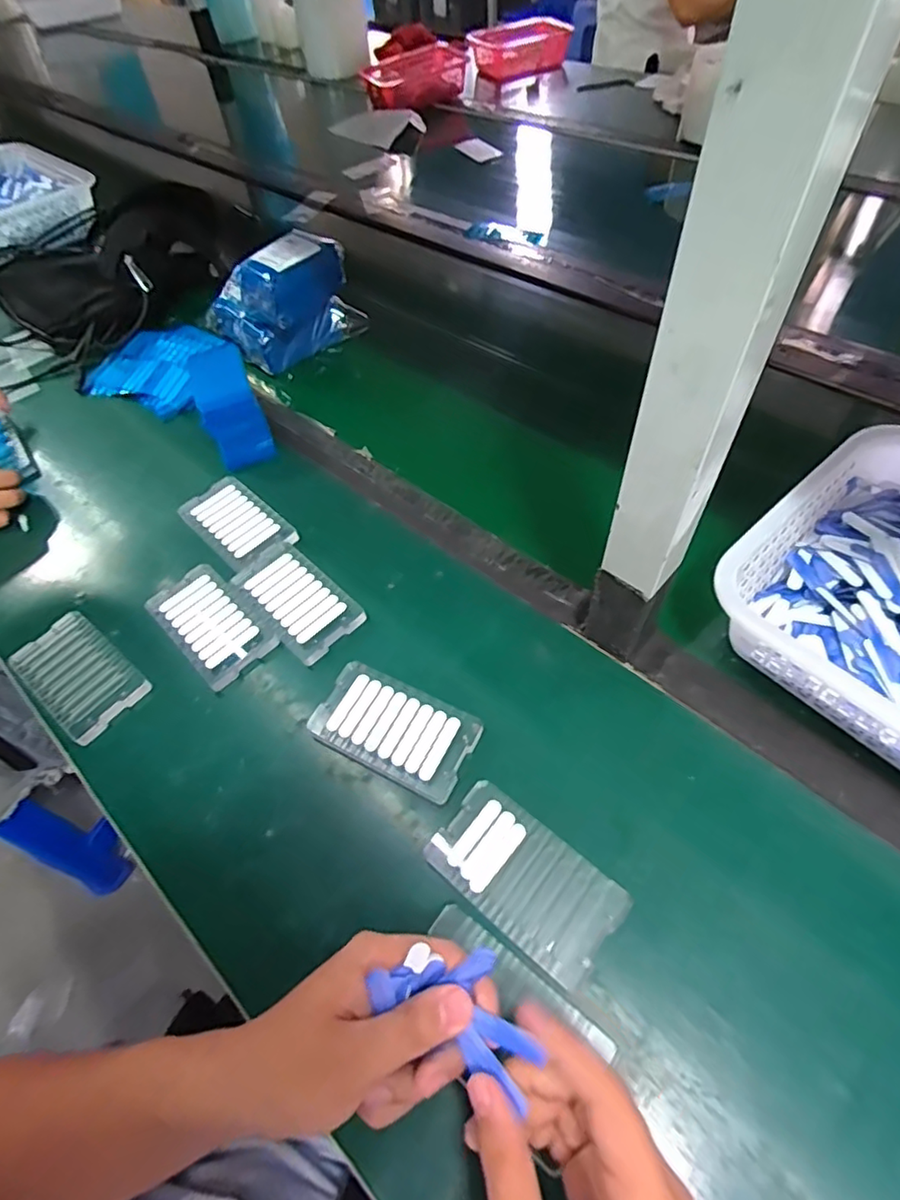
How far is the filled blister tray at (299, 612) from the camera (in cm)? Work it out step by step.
Opposite edges: (262, 554), (336, 642)
Real size: about 10.3 cm
Size in the image = sqrt((336 - 262)^2 + (642 - 554)^2) = 115 px
Focal length: about 580 px
Depth = focal length * real size / size in the image = 580 * 10.3 / 115 = 51.9 cm
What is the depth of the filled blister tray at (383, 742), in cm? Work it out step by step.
Opposite edges: (316, 707), (457, 781)
Real size: about 12.2 cm
Size in the image = sqrt((457 - 316)^2 + (781 - 707)^2) = 159 px
Depth = focal length * real size / size in the image = 580 * 12.2 / 159 = 44.5 cm
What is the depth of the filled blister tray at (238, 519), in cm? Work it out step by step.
Opposite edges: (226, 476), (292, 544)
Real size: about 9.4 cm
Size in the image = sqrt((292 - 226)^2 + (544 - 476)^2) = 95 px
Depth = focal length * real size / size in the image = 580 * 9.4 / 95 = 57.4 cm
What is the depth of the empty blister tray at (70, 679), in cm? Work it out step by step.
Opposite edges: (28, 642), (106, 729)
Real size: about 10.0 cm
Size in the image = sqrt((106 - 28)^2 + (729 - 642)^2) = 117 px
Depth = focal length * real size / size in the image = 580 * 10.0 / 117 = 49.6 cm
